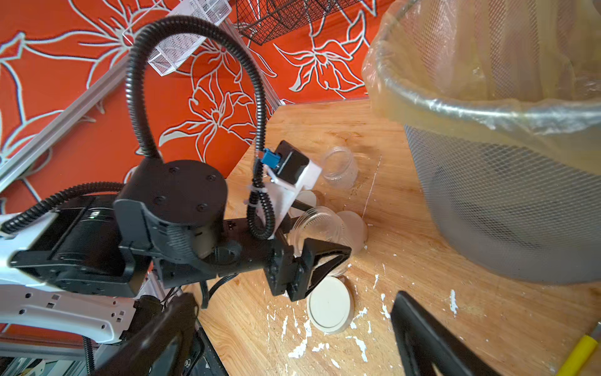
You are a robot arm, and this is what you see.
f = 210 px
With 0.07 metres more along my pointing direction, would I still be short of the lid near (330, 304)? True or false? true
Can you see if the lid near (330, 304) is left of the fingertips? True or false? false
Robot, how far up or down in your own frame do you need to shift to line up with the lid near (330, 304) in m? Reply in plain English. It's 0.244 metres down.
